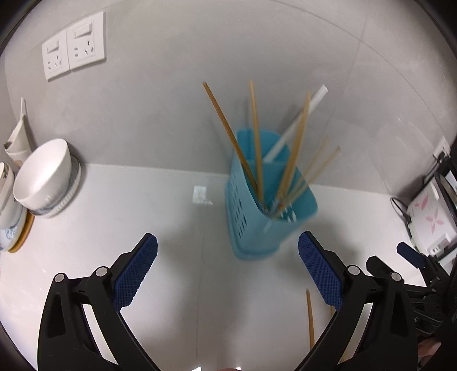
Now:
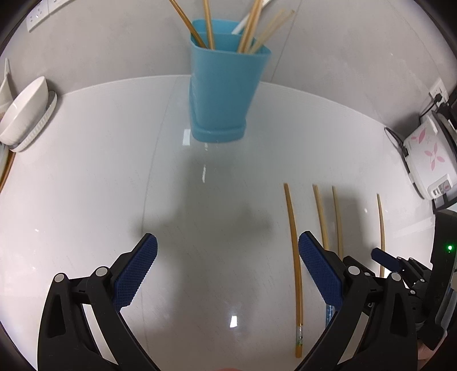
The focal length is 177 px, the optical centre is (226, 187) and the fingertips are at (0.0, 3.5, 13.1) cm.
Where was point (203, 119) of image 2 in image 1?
[245, 245]
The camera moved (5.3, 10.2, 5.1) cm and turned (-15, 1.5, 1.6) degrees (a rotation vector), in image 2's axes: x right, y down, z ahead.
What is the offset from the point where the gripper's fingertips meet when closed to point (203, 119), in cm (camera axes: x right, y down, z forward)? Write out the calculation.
In image 1: (245, 245)
Lens distortion: too large to triangulate
Estimated depth ~ 20.5 cm
Right of the camera ~ -2.8 cm
Down from the camera ~ -8.5 cm
From the fingertips = (right, down, depth) - fingertips = (-2.8, -8.5, 20.5) - (0.0, 3.5, 13.1) = (-2.8, -12.0, 7.4) cm
If I closed now, would that point be between the fingertips? no
